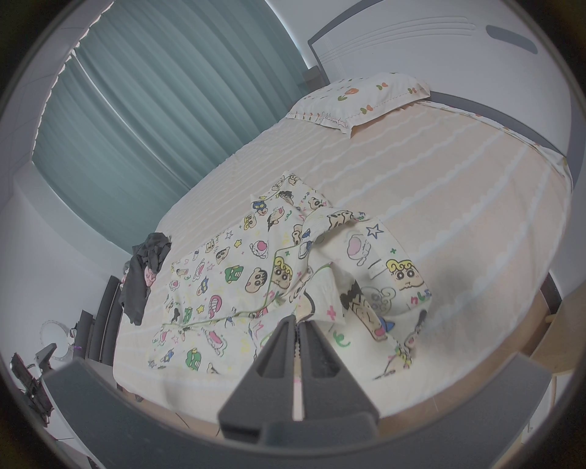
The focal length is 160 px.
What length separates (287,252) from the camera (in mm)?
256

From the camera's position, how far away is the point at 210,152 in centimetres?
135.2

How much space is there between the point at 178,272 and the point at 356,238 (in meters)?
0.506

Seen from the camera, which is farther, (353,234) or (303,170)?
(303,170)

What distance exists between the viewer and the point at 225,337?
0.741ft

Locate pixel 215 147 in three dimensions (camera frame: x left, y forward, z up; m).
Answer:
(0.752, 1.333, 0.864)

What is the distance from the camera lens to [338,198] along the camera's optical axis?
29.2cm

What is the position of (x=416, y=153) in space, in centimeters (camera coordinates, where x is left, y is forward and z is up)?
(-26.2, 25.5, 17.3)

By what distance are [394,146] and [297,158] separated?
293 millimetres

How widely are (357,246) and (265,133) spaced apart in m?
1.112

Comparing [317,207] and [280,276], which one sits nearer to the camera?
[280,276]

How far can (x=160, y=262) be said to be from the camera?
616 mm

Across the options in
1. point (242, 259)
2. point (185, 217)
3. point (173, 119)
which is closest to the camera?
point (242, 259)

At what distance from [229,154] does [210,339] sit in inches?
64.19

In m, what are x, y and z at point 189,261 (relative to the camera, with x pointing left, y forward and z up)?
(0.322, 0.439, -0.083)

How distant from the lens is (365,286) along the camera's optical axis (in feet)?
0.591

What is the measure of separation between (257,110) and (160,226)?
54.38 inches

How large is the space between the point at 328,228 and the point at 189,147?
1697 mm

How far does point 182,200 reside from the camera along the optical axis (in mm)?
1171

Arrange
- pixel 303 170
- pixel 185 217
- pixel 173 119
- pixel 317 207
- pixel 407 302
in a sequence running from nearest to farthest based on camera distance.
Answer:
pixel 407 302
pixel 317 207
pixel 303 170
pixel 185 217
pixel 173 119

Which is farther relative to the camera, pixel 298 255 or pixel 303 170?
pixel 303 170

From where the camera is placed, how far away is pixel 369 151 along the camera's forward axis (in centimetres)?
32.9

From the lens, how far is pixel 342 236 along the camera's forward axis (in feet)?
0.787
